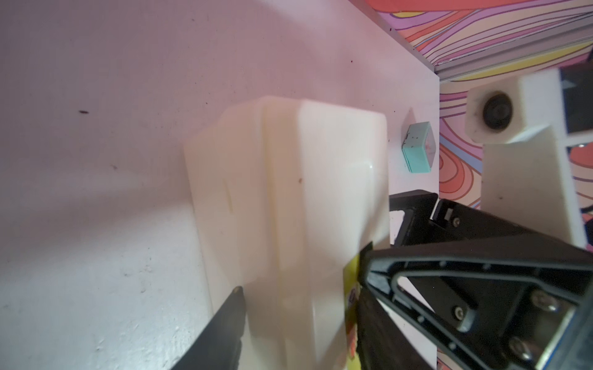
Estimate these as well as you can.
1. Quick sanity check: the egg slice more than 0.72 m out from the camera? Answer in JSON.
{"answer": null}
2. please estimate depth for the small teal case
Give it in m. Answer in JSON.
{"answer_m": 0.324}
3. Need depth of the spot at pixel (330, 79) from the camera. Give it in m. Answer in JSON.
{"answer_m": 0.215}
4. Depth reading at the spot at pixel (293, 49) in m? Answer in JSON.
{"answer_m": 0.181}
